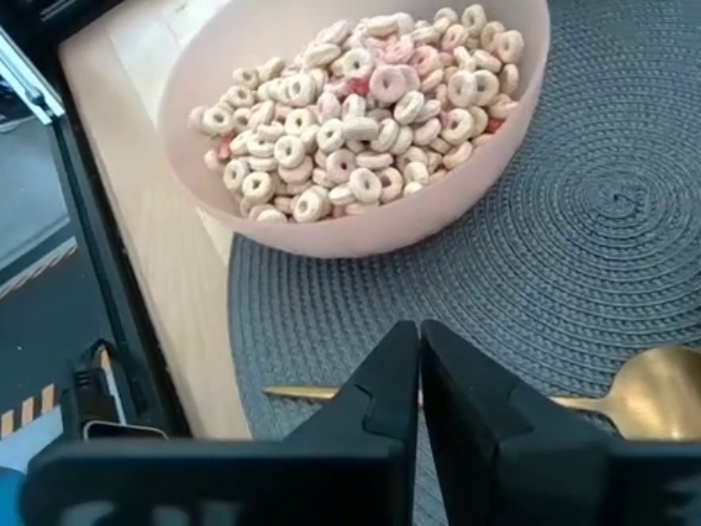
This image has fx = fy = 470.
**How far back from the lens is the spot at pixel (38, 328)?**
The spot at pixel (38, 328) sits about 11.3 inches away.

**How far back from the lens is the spot at pixel (357, 86)?**
The spot at pixel (357, 86) sits about 7.8 inches away.

**How far back from the lens is the spot at pixel (673, 338)?**
The spot at pixel (673, 338) sits about 6.4 inches away.

**How far back from the lens is the spot at pixel (254, 136)?**
The spot at pixel (254, 136) sits about 8.3 inches away.

**How far back from the lens is the spot at pixel (294, 367)?**
The spot at pixel (294, 367) sits about 8.3 inches away.

**How far back from the lens is the spot at pixel (567, 292)?**
The spot at pixel (567, 292) sits about 7.2 inches away.

**How far back from the lens is the spot at pixel (170, 97)?**
9.5 inches, roughly.

